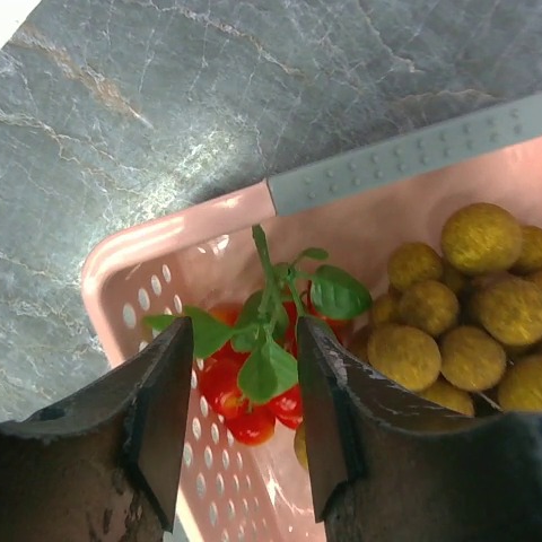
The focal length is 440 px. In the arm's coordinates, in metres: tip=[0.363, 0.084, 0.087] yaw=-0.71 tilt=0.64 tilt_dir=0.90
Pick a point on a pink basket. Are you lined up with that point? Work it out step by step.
Pink basket: pixel (527, 155)
Spot straight below the gripper: (248, 276)
Error right in the image ≈ 0.125 m
Error up in the image ≈ 0.056 m
Image right, in the arm's axes = (cos(yaw), sin(yaw)) = (cos(-0.71), sin(-0.71)) = (0.758, -0.652)
Image up, in the arm's axes = (-sin(yaw), cos(yaw)) = (0.652, 0.758)
Move = error right × image right + error up × image up = 0.125 × (0.758, -0.652) + 0.056 × (0.652, 0.758) = (0.131, -0.039) m
Target = tip + move = (0.363, 0.084) + (0.131, -0.039) = (0.494, 0.045) m
Distance to move = √(0.131² + (-0.039)²) = 0.137 m
Lined up (within 0.02 m)? 0.137 ≥ 0.02, so no
